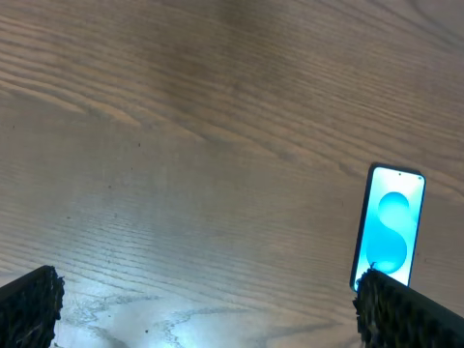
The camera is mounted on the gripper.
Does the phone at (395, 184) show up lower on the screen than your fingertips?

No

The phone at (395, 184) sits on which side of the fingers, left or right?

Right

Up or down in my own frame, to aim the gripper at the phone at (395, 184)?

Down

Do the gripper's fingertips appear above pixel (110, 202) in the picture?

No

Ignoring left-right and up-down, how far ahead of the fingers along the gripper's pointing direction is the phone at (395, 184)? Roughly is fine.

27 centimetres

